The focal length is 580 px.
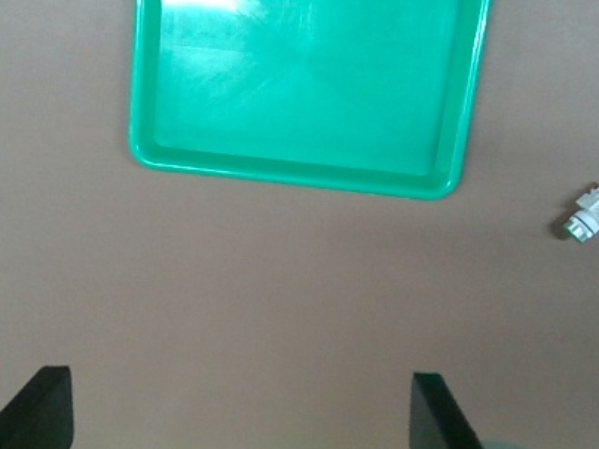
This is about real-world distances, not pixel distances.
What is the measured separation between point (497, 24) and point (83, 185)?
45.8 cm

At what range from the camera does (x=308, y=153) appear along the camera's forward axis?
0.600 metres

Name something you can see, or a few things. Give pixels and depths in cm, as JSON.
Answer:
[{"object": "green tray", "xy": [309, 48], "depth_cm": 56.9}, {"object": "green button", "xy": [595, 214], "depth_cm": 59.6}]

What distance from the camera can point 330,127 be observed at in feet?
1.942

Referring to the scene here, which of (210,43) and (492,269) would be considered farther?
(492,269)

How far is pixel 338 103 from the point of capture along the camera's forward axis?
0.585m

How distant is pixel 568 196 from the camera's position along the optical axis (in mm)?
617

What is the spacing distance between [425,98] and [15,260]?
481 mm

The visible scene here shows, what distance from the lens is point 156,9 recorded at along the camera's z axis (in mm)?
555

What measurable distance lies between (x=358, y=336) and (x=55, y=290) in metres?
0.348

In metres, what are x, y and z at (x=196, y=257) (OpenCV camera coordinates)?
(-0.113, 0.036, 0.636)

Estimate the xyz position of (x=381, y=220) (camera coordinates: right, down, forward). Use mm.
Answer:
(87, -5, 624)

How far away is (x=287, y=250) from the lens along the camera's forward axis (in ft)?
2.079

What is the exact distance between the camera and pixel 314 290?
64.7cm

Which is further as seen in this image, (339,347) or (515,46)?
(339,347)

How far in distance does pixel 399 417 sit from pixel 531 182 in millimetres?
310

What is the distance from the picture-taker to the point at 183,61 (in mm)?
574

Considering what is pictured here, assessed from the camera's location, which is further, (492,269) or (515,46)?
(492,269)
